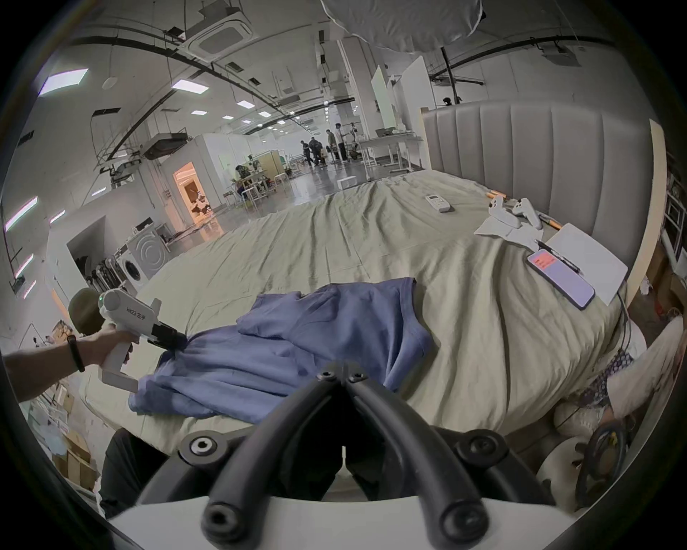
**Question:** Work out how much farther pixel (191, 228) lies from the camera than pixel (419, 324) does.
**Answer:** It's 523.6cm farther away.

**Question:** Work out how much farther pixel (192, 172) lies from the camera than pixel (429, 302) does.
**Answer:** It's 502.5cm farther away.

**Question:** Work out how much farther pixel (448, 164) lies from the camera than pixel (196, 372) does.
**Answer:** It's 54.8cm farther away.

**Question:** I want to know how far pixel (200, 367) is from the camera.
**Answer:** 29.3cm, roughly.

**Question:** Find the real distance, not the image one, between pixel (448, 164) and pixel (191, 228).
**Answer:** 740.7cm or so.

